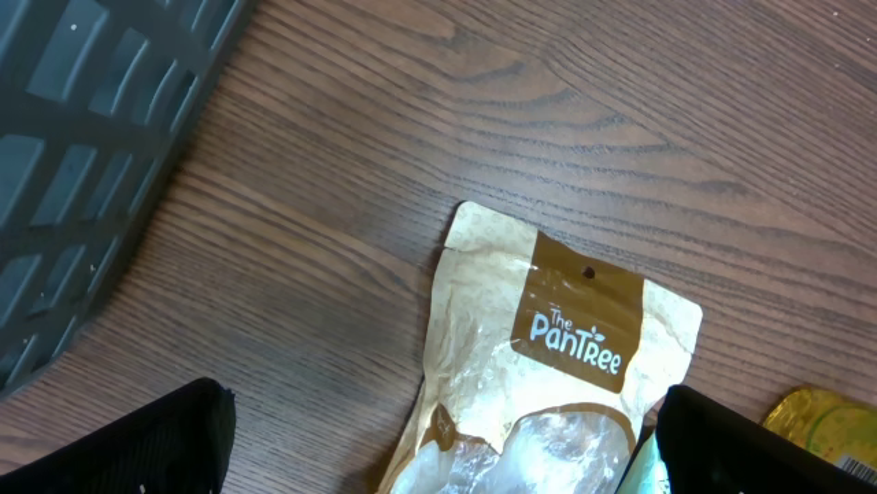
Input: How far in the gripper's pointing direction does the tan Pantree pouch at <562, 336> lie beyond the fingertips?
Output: 10.3 cm
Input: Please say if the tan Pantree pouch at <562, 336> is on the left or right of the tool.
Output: right
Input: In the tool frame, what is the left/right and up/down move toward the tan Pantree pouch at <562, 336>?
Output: right: 6.0 cm, down: 6.0 cm
